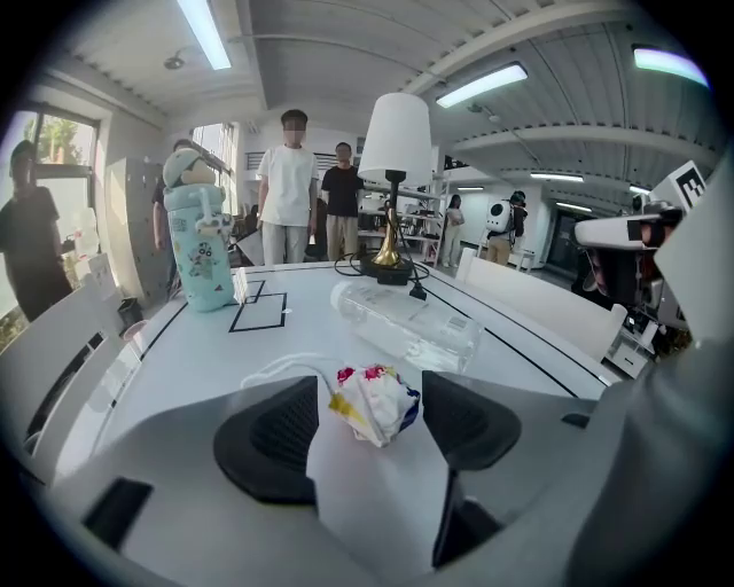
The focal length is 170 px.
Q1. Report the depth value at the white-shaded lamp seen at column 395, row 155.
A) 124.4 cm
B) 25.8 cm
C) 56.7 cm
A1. B)

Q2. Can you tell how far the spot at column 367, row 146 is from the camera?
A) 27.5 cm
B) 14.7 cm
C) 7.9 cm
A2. A)

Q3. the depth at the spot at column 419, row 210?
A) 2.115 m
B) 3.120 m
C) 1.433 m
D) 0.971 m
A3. B)

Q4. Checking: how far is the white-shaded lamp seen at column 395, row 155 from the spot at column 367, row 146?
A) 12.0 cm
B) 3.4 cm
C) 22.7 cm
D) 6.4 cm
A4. D)

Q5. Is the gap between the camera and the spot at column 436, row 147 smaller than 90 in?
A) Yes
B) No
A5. B)

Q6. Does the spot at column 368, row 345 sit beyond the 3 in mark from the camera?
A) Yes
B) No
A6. A)

